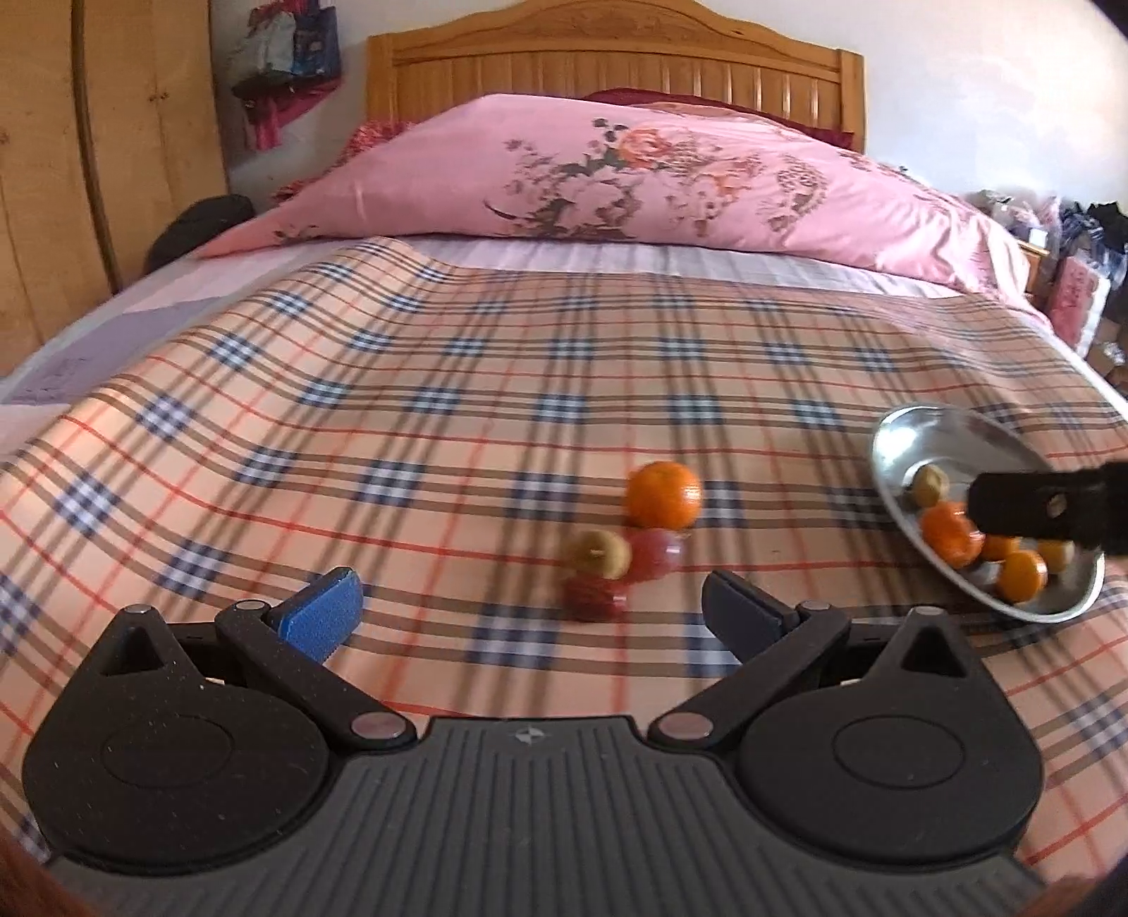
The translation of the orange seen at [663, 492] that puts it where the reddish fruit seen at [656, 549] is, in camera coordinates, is 0.3 inches left, 1.0 inches down and 0.8 inches back.
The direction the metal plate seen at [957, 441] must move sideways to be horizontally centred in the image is left.
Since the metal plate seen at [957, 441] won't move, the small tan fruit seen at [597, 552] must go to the right in the image to meet it.
